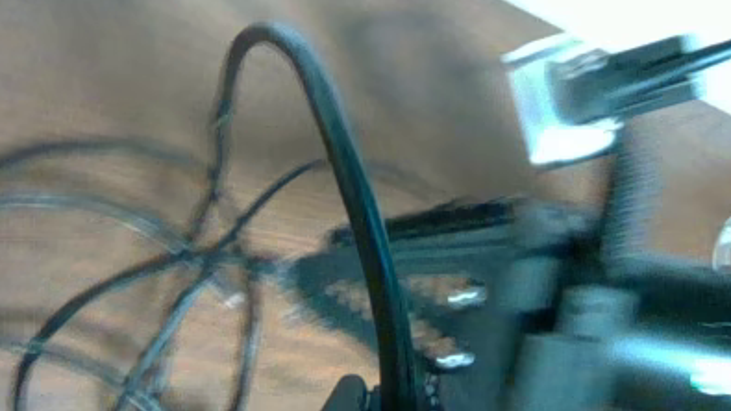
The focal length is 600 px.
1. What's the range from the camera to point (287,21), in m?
0.419 m.
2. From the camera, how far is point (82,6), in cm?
Looks like 34.2 cm.
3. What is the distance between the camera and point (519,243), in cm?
Somewhere near 18.4 cm.
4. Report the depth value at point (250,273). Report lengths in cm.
Point (250,273) sits about 36.0 cm away.
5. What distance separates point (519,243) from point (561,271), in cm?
About 1.6 cm.
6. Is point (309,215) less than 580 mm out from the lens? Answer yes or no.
Yes.
